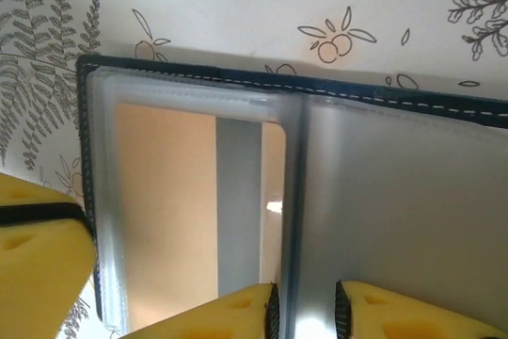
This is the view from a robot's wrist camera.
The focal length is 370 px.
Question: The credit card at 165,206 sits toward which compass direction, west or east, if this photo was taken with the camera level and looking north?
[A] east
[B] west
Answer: [B]

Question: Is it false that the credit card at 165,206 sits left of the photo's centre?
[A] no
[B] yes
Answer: [A]

